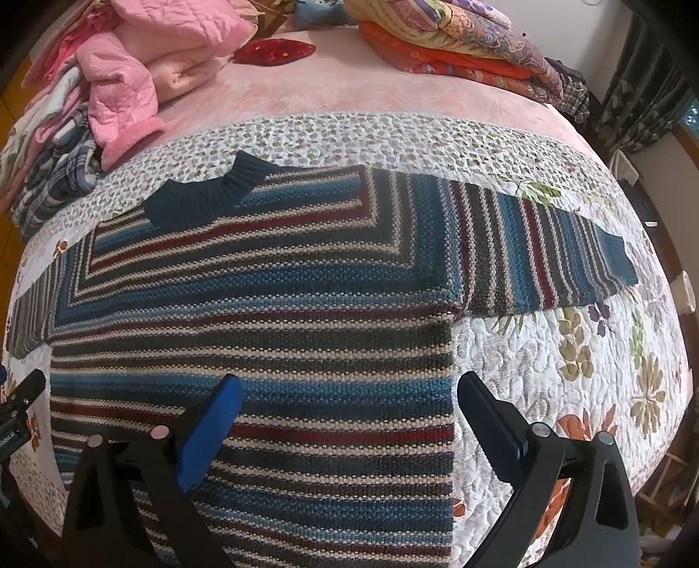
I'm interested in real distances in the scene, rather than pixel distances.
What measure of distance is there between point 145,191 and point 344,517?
48.8 centimetres

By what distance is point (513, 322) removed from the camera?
232mm

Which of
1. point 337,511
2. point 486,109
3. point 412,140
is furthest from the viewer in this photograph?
point 486,109

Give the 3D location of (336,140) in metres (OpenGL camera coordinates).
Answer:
(-0.019, 0.225, -0.339)

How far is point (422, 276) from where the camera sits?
23.3 centimetres

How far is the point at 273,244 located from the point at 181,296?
0.360 ft

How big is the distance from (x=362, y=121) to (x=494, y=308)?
338 millimetres

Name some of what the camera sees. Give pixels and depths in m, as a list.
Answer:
- white floral quilt (568, 358): 0.216 m
- pink blanket (350, 88): 0.417 m

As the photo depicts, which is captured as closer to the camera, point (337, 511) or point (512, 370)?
point (337, 511)

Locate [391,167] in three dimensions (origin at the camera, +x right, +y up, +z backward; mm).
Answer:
(54, 165, -314)

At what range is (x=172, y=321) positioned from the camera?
223mm

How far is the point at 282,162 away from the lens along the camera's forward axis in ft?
1.040

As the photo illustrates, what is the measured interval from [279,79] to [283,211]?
0.452 m

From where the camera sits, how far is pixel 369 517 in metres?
0.162

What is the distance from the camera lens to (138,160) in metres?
0.338

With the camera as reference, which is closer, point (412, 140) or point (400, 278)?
point (400, 278)

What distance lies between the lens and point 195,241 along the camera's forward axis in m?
0.257

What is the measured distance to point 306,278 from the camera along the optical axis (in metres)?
0.241
